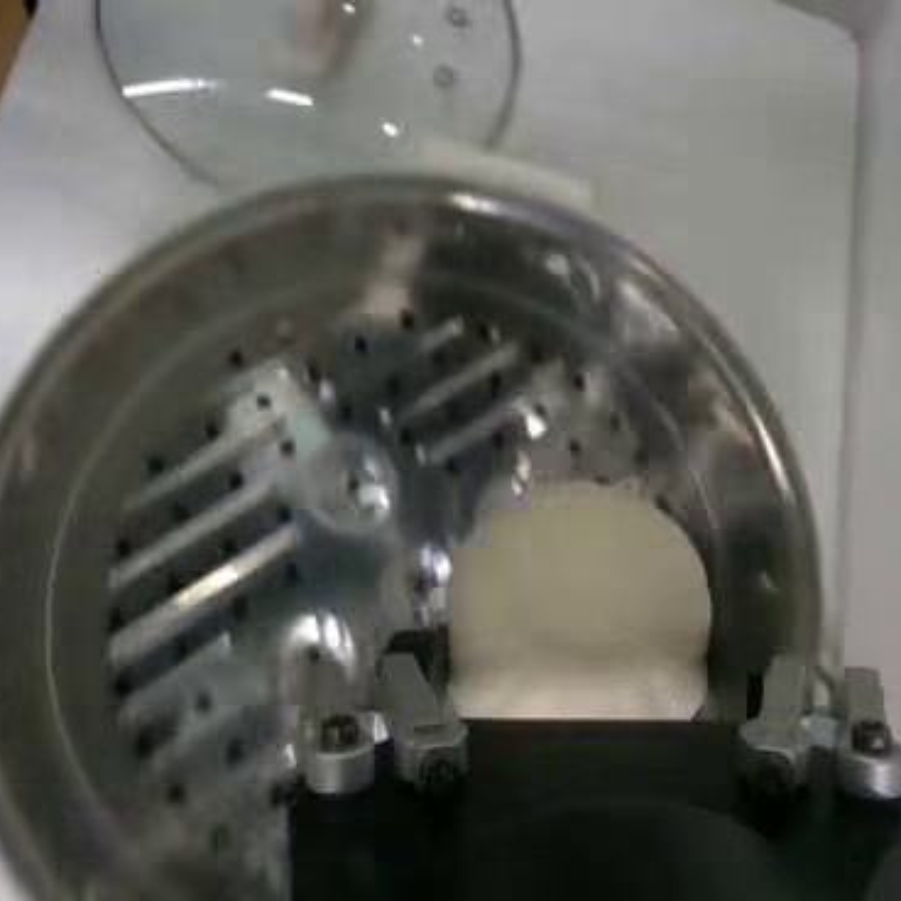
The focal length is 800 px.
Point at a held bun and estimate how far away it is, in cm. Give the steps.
Position in the image: (566, 613)
Opposite edges: (454, 601), (711, 601)
Size in pixels = 711 - 454 = 257 px
Physical size ≈ 7.3 cm
Distance from the camera = focal length * physical size / size in pixels = 800 * 7.3 / 257 = 22.7 cm
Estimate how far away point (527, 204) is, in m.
0.318
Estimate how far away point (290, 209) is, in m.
0.293
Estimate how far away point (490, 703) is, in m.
0.215
